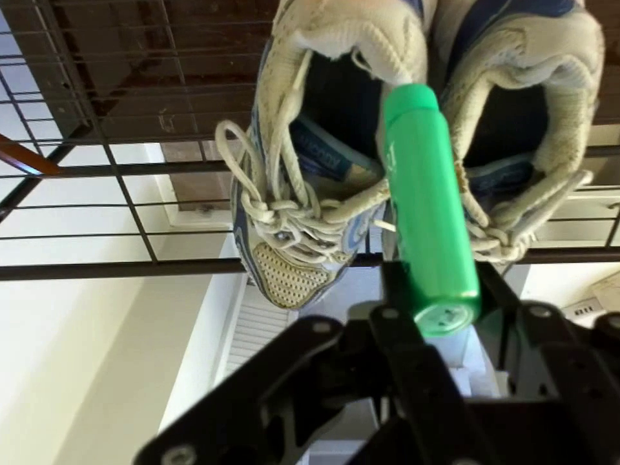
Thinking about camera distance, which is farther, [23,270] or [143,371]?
[143,371]

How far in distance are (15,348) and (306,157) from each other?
99.3cm

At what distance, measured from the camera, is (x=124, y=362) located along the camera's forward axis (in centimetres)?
128.7

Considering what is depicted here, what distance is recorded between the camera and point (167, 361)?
50.11 inches

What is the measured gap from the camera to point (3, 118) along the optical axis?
0.82 meters

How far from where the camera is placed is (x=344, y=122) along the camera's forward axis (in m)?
0.26

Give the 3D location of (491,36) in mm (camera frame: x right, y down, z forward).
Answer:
(84, -91, 214)

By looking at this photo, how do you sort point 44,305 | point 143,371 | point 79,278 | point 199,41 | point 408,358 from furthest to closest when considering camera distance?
point 143,371 > point 44,305 > point 199,41 > point 79,278 > point 408,358

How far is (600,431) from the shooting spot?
72 millimetres

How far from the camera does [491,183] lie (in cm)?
27.1

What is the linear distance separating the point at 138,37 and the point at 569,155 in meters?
0.58

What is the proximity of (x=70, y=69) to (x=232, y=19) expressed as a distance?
8.93 inches

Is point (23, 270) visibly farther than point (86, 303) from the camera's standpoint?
No

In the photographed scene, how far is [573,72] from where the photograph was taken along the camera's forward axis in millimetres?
203

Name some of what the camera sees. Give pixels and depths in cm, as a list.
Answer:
- green bottle (434,206): 15.4 cm

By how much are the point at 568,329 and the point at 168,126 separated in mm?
684

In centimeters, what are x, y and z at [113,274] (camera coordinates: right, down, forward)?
(-17.3, 3.7, 43.9)

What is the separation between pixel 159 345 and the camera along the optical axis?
131.2 cm
